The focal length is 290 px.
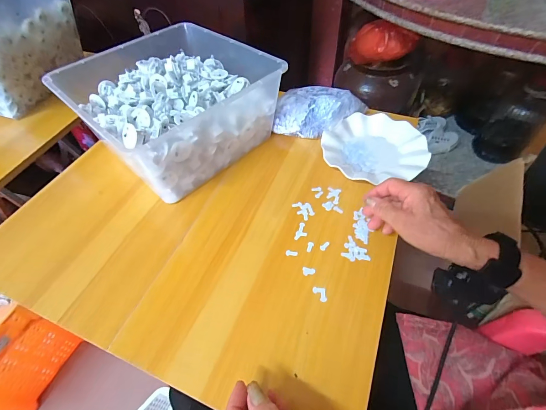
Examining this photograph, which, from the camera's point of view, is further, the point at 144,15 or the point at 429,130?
the point at 429,130

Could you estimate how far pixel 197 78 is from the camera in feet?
1.817

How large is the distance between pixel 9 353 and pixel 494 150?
1548 mm

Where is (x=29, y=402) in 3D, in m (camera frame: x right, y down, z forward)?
(-0.601, 0.487, 0.724)

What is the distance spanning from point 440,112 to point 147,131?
1289mm

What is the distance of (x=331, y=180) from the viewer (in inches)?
20.12

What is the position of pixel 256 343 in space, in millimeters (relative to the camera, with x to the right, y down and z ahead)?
(-20, 162, 343)

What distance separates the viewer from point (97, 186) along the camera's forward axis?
523 millimetres

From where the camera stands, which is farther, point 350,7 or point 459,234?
point 350,7

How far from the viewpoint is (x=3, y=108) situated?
2.076ft

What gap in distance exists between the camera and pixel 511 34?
0.664 metres

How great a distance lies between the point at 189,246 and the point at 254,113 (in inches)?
9.56

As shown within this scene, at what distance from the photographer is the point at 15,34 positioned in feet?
1.924

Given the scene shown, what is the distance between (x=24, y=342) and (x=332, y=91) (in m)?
0.871

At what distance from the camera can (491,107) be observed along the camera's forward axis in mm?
1156

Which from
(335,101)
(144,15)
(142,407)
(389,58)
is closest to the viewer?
(335,101)

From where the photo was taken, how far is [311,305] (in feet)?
1.225

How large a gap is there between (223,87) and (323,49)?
0.930 m

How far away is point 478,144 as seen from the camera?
3.591 ft

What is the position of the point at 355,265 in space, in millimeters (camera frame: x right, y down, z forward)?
(115, 84, 407)

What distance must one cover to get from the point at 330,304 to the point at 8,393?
2.577ft

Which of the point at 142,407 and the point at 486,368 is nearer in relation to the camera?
the point at 486,368

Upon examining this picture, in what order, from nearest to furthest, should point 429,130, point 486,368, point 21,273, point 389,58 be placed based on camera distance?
point 486,368 < point 21,273 < point 389,58 < point 429,130
